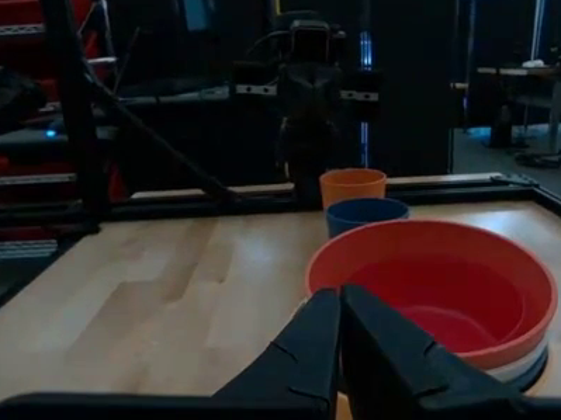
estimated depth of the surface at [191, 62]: 5 feet
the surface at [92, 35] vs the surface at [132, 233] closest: the surface at [132, 233]
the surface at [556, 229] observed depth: 2 feet
